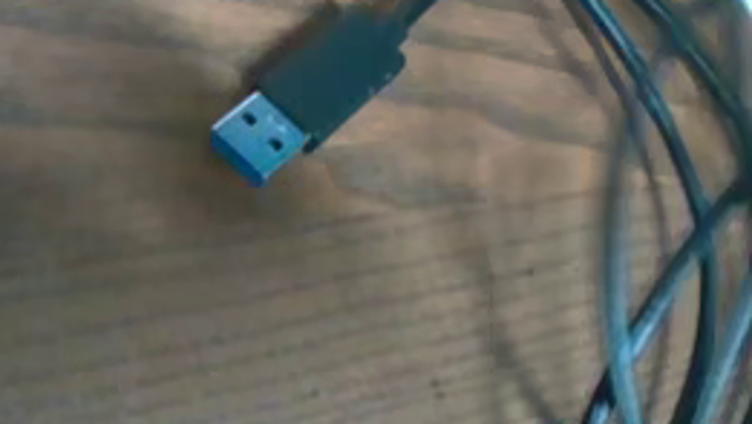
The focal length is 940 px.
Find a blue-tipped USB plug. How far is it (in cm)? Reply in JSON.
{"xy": [344, 64], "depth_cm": 17.4}
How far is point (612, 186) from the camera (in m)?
0.24
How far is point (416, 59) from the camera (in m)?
0.20
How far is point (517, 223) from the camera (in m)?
0.21
